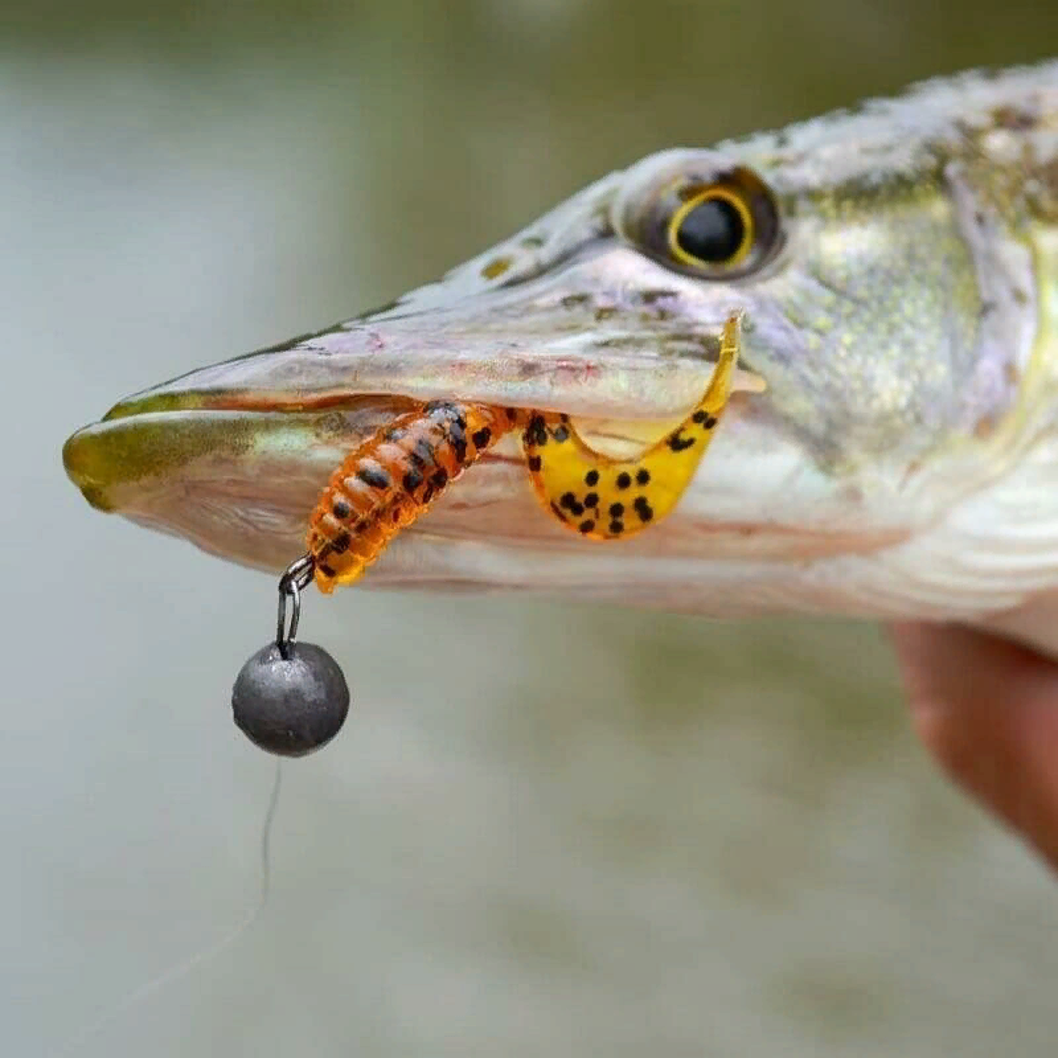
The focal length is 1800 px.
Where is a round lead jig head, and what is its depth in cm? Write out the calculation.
Position in the image: (290, 683)
Endpoints: (287, 754), (303, 556)
Span in the image = sqrt((303 - 287)^2 + (754 - 556)^2) = 199 px
Real span: about 1.9 cm
Distance = focal length * real span / span in the image = 1800 * 1.9 / 199 = 17.2 cm
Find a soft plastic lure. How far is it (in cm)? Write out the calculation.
Position in the image: (550, 459)
Endpoints: (312, 515), (713, 427)
Span in the image = sqrt((713 - 312)^2 + (515 - 427)^2) = 411 px
Real span: about 3.9 cm
Distance = focal length * real span / span in the image = 1800 * 3.9 / 411 = 17.1 cm
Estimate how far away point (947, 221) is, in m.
0.214
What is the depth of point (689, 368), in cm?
18.7
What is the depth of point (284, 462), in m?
0.175
